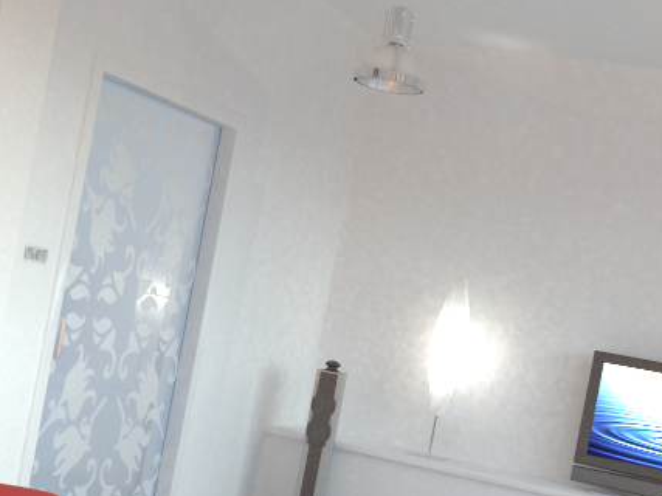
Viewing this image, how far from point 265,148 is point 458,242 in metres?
1.65

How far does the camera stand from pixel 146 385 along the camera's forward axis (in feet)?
26.6

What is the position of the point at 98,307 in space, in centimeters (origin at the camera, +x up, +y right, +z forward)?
(-33, -126, 756)

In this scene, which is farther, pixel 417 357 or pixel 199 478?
pixel 417 357

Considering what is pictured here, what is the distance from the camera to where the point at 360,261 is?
9942 mm

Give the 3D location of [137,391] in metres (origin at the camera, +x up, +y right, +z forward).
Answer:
(-0.84, -1.12, 8.03)

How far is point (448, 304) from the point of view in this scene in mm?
9231

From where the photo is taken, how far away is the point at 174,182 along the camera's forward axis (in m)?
8.07

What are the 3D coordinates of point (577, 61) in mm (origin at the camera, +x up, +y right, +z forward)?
(1275, 1690, 9469)

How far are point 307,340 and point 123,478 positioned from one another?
2.17m

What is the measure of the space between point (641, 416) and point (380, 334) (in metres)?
2.02

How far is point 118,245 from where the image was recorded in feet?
25.1

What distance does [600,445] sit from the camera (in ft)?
29.0

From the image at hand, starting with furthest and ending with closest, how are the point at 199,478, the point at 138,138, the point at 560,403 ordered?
the point at 560,403 → the point at 199,478 → the point at 138,138

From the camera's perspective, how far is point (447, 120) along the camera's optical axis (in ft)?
32.2

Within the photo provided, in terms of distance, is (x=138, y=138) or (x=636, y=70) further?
(x=636, y=70)

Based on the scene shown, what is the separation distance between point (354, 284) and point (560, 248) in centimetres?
154

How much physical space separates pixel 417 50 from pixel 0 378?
14.5 feet

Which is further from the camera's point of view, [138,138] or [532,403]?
[532,403]

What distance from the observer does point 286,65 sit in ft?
29.2

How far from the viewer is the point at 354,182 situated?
10.0 m

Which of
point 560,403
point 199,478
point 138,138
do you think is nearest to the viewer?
point 138,138

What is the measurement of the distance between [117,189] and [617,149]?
355 centimetres
